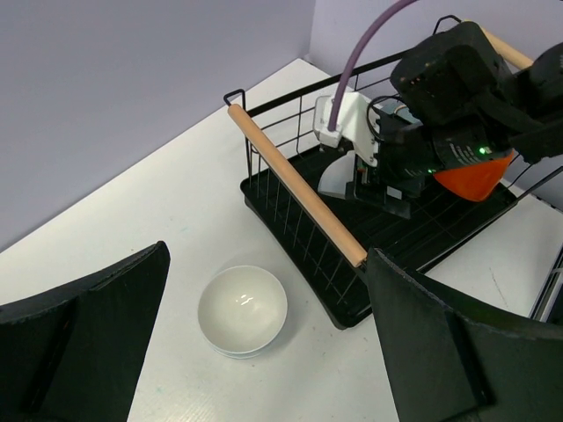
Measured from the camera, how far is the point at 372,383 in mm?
485

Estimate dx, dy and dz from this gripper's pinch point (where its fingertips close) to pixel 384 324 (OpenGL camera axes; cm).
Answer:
(4.3, -2.2, 2.7)

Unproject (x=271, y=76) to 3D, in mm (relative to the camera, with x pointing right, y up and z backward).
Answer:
(-21, 330, -824)

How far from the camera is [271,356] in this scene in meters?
0.495

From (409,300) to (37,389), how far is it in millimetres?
93

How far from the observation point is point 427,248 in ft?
1.865

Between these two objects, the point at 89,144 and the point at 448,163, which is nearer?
the point at 448,163

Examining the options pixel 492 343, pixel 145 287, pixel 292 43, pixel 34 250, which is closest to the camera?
pixel 492 343

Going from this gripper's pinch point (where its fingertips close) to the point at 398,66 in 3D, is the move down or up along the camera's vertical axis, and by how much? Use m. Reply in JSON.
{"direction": "up", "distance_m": 0.146}

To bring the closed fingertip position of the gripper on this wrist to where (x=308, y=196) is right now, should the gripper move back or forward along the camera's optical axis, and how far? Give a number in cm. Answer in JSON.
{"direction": "forward", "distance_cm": 21.3}

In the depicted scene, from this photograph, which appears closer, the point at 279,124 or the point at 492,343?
the point at 492,343

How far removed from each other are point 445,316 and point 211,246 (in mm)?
526

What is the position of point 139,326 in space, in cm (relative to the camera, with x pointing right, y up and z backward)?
(-4.9, -4.0, -12.0)

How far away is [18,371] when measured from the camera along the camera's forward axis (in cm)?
6.5

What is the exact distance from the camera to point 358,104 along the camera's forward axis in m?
0.334

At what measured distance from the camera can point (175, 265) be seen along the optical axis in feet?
1.827

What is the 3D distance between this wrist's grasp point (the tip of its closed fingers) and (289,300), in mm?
409

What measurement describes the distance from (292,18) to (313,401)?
2.467 ft

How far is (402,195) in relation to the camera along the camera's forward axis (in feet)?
1.352

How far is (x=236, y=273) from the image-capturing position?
0.479 meters

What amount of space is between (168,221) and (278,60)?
1.563ft

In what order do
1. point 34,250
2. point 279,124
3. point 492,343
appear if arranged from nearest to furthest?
1. point 492,343
2. point 34,250
3. point 279,124

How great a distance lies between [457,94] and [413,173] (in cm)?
10.3

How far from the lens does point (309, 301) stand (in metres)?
0.541

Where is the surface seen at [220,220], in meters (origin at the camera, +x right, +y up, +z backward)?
(-0.105, -0.012, -0.607)

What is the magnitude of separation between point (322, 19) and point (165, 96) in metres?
0.435

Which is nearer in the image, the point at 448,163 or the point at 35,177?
the point at 448,163
